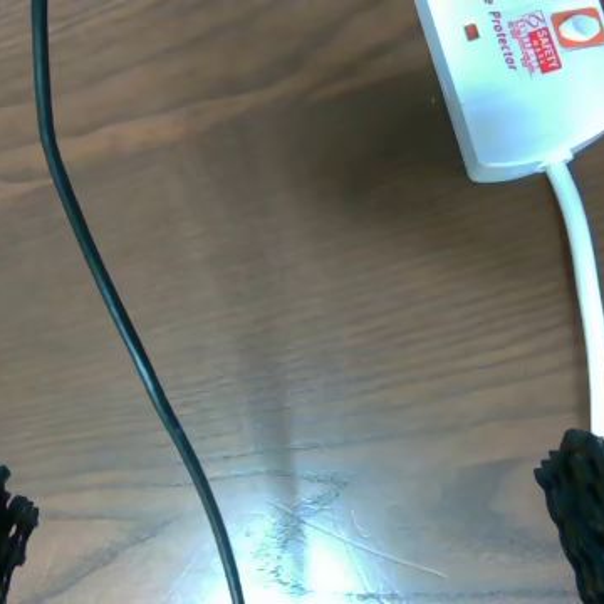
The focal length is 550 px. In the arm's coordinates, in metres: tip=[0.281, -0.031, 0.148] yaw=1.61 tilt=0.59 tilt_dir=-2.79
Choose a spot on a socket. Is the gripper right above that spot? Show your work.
Socket: pixel (529, 76)
Going straight down, the gripper lands at: (330, 419)
Error right in the picture ~ 0.084 m
Error up in the picture ~ 0.139 m
Picture right, in the arm's axes = (cos(yaw), sin(yaw)) = (cos(1.61), sin(1.61)) = (-0.039, 0.999)
Picture up, in the arm's axes = (-sin(yaw), cos(yaw)) = (-0.999, -0.039)
Move = error right * picture right + error up * picture up = 0.084 * (-0.039, 0.999) + 0.139 * (-0.999, -0.039) = (-0.142, 0.078) m
Goal = tip + move = (0.281, -0.031) + (-0.142, 0.078) = (0.139, 0.047) m
Length of the move = sqrt((-0.142)**2 + 0.078**2) = 0.162 m
Lined up (within 0.02 m)? 0.162 >= 0.02, so no
